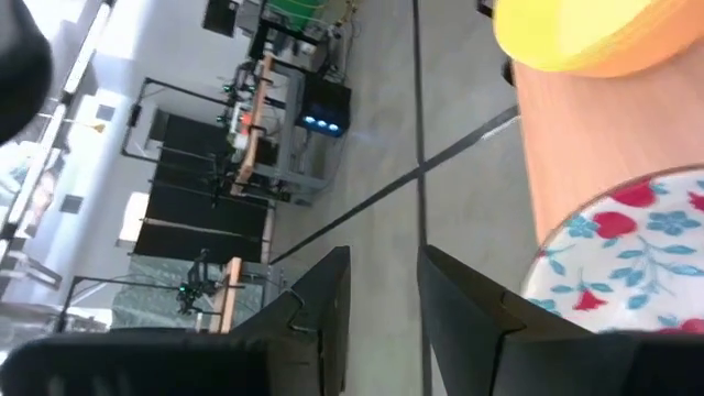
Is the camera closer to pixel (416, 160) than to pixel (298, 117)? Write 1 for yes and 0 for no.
1
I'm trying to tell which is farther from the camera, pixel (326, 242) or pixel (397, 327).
pixel (326, 242)
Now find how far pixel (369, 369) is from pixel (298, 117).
221cm
